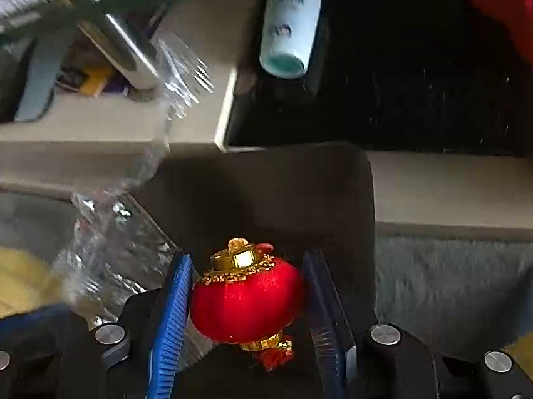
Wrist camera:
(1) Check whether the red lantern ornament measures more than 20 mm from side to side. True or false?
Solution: true
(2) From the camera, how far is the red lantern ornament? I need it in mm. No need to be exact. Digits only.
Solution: 106
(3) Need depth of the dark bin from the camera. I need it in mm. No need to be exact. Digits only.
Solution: 346
